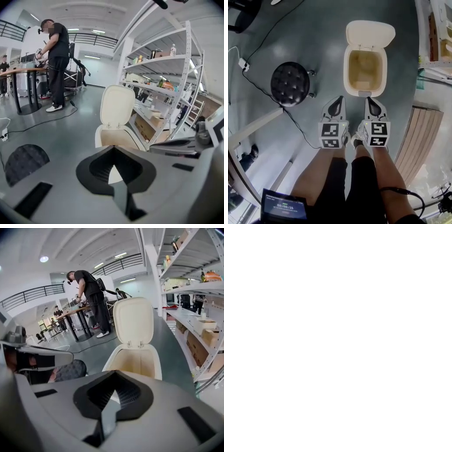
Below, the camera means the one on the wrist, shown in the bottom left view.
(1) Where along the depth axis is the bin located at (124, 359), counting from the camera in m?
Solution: It's 0.38m away.
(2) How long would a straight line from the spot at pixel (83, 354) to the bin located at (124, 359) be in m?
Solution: Estimated: 0.92m.
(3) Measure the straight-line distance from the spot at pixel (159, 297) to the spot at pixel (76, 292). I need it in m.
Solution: About 4.41m.
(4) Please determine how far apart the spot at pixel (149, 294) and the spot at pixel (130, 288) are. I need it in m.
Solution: ~1.40m
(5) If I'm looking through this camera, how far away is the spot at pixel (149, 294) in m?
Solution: Its depth is about 3.60m.
